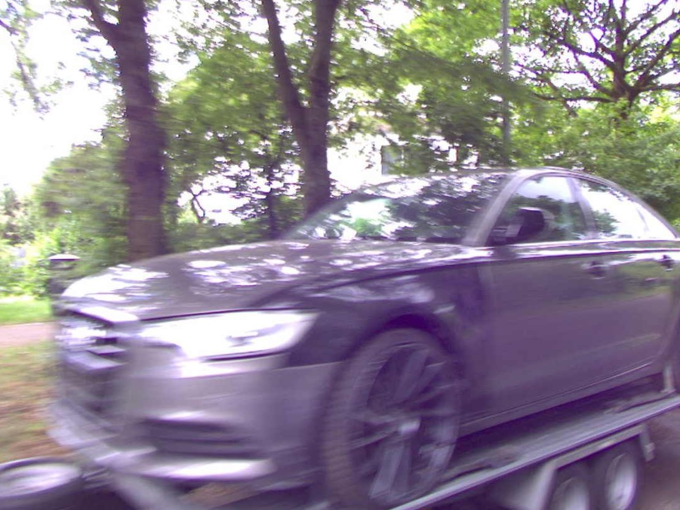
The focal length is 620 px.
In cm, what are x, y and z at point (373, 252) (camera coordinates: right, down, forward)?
(13, -1, 255)

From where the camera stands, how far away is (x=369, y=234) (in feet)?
10.4

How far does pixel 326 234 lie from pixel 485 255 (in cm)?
95

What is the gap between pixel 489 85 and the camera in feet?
21.0

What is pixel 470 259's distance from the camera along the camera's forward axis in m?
2.70

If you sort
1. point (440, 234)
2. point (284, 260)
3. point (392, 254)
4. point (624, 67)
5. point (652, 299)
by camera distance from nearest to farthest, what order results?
point (284, 260), point (392, 254), point (440, 234), point (652, 299), point (624, 67)

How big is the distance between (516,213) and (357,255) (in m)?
0.88

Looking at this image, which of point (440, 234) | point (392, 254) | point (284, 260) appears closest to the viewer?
point (284, 260)

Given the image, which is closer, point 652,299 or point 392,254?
point 392,254

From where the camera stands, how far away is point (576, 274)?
3189 mm

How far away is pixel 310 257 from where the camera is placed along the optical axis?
7.88 ft

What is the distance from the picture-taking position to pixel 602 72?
17556 mm

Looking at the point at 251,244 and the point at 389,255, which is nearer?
the point at 389,255

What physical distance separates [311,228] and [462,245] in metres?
1.33

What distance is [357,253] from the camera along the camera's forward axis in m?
2.48

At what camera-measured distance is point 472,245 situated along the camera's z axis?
2.77m

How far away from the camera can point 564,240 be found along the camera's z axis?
10.9ft

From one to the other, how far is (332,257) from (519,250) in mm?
994

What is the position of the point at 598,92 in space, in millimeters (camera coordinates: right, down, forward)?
(6186, -3784, 15227)

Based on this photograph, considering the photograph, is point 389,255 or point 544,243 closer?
point 389,255

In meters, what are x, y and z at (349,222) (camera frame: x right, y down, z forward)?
(0.05, -0.18, 3.48)

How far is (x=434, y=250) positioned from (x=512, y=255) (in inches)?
18.8

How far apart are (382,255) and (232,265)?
1.98 ft
